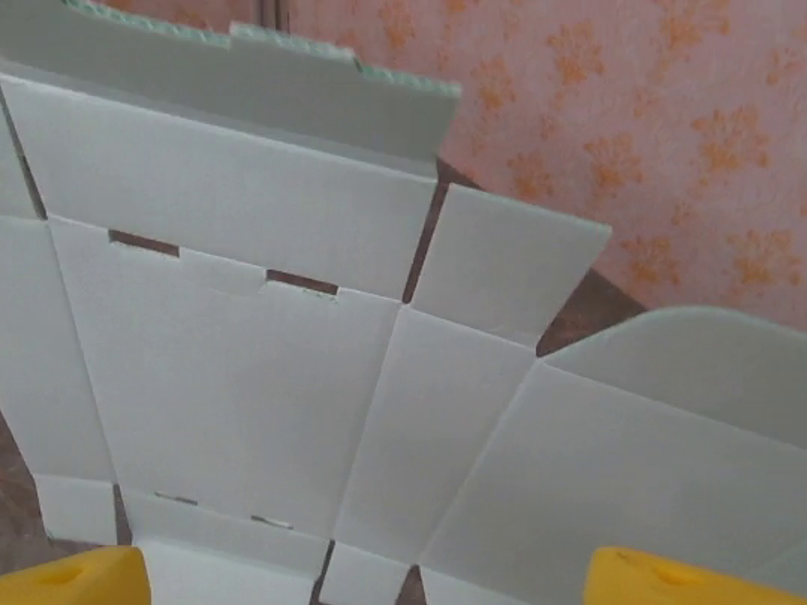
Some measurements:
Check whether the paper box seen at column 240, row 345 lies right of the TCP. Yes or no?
No.
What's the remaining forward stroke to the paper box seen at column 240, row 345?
9.7 cm.
